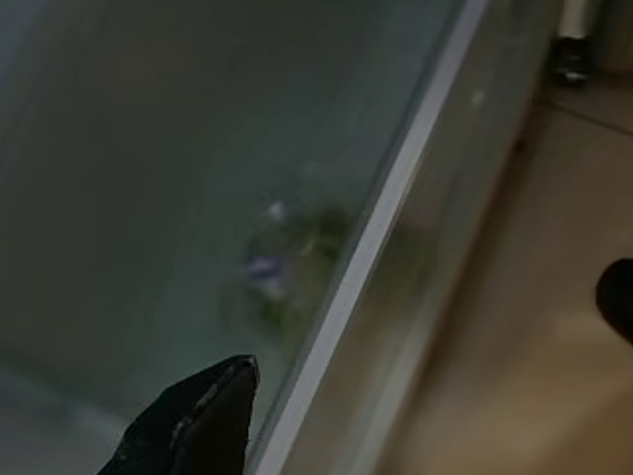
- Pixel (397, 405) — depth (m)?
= 0.632
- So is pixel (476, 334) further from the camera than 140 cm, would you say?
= No
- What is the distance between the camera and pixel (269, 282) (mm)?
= 655
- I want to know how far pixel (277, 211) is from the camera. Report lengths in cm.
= 67.9
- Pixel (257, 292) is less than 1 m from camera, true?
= Yes
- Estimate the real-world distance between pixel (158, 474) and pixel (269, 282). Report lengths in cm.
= 57.4
